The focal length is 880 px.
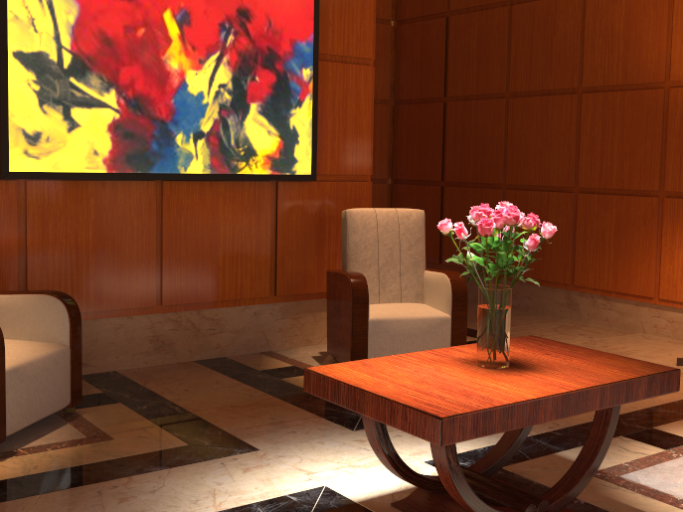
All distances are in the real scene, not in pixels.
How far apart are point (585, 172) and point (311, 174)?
2498 mm

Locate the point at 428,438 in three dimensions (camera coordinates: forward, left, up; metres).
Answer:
(2.58, -0.25, -0.53)

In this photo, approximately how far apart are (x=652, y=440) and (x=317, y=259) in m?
2.60

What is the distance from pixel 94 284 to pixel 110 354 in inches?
17.3

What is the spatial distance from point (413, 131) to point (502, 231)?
5.73 m

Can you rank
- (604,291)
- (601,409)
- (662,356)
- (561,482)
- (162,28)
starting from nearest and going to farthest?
(601,409) < (561,482) < (162,28) < (662,356) < (604,291)

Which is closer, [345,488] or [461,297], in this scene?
[345,488]

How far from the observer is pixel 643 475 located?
11.9 ft

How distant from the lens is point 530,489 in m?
3.45

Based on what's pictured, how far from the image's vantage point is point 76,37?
4805 mm

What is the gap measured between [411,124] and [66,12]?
15.0 feet

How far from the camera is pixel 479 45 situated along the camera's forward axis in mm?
7927

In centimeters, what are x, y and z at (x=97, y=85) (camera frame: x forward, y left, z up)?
(490, 136, 95)

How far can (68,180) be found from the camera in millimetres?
4942

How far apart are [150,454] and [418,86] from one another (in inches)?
225

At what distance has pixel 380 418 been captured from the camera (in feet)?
9.06

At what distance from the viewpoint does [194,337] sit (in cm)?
552

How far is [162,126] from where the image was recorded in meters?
5.15

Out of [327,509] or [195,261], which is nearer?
[327,509]

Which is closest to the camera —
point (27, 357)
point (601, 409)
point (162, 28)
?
point (601, 409)

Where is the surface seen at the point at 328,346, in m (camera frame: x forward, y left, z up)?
(5.58, 0.08, -0.57)

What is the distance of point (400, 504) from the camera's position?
3255mm
